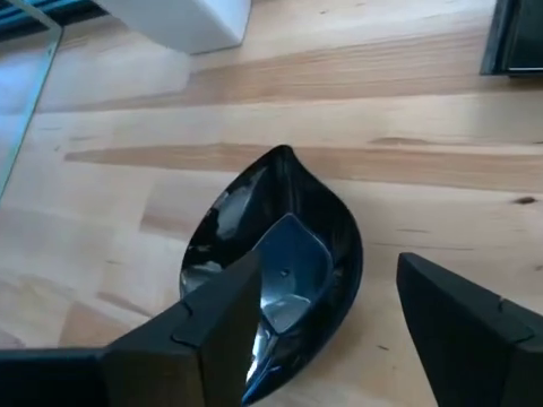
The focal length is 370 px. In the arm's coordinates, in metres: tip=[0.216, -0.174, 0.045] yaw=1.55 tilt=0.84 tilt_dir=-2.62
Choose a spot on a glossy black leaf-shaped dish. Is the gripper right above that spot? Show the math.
Glossy black leaf-shaped dish: pixel (276, 215)
Going straight down, the gripper lands at: (390, 284)
Offset right in the picture: about -0.050 m
Offset up in the picture: about 0.035 m
Picture right, in the arm's axes = (cos(yaw), sin(yaw)) = (cos(1.55), sin(1.55)) = (0.021, 1.000)
Picture up, in the arm's axes = (-sin(yaw), cos(yaw)) = (-1.000, 0.021)
Move = offset right * picture right + offset up * picture up = -0.050 * (0.021, 1.000) + 0.035 * (-1.000, 0.021) = (-0.036, -0.049) m
Target = tip + move = (0.216, -0.174) + (-0.036, -0.049) = (0.180, -0.223) m
Length of the move = sqrt((-0.036)^2 + (-0.049)^2) = 0.061 m
Lined up (within 0.02 m)? 0.061 >= 0.02, so no
